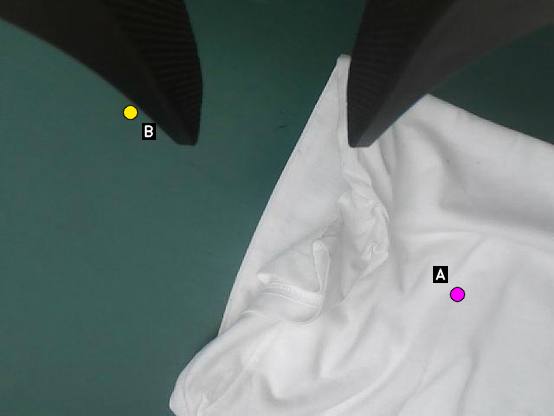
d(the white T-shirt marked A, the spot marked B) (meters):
0.26
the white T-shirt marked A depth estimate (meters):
0.28
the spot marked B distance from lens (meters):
0.30
